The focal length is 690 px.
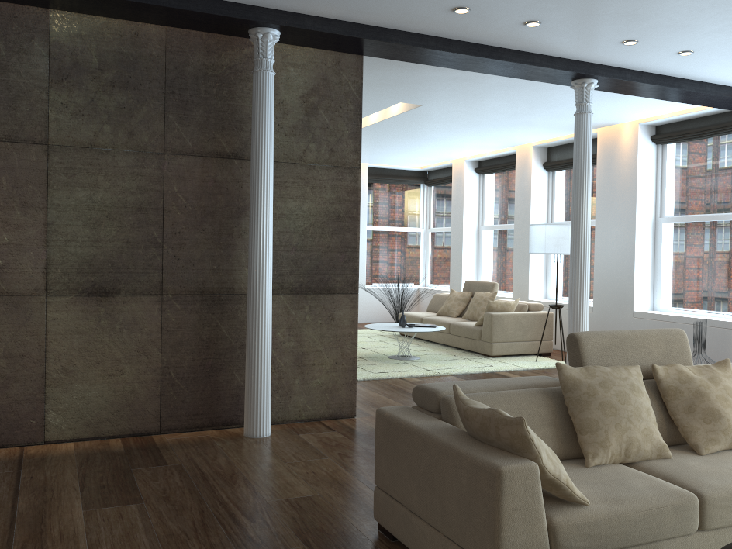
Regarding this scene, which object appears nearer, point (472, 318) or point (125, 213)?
point (125, 213)

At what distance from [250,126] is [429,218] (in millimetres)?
9035

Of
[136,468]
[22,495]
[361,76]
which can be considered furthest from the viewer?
[361,76]

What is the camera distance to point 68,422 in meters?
4.65

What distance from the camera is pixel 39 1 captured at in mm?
4328

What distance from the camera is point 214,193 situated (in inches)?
197

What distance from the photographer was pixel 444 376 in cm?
754

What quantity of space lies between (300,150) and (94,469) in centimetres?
267

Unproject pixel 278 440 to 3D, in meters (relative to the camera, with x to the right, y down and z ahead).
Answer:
(-0.61, 1.17, 4.85)

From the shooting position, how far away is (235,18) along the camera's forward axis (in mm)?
4600

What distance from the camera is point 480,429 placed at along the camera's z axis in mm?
2669

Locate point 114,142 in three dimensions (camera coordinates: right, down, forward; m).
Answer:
(-1.74, -0.91, 4.70)

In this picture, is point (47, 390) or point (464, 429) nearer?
point (464, 429)

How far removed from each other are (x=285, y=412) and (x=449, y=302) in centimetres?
558

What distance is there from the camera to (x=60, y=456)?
4345 mm

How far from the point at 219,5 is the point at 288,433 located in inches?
119

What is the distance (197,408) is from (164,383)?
306 millimetres

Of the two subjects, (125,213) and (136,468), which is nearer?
(136,468)

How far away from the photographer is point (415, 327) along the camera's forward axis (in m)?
8.65

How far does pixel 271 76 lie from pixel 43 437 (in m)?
2.93

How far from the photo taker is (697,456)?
3.31 metres

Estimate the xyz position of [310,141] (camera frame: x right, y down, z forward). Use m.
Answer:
(-0.43, -1.03, 5.31)

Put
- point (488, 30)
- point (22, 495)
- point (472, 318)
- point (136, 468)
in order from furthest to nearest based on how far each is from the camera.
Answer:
point (472, 318) > point (488, 30) > point (136, 468) > point (22, 495)
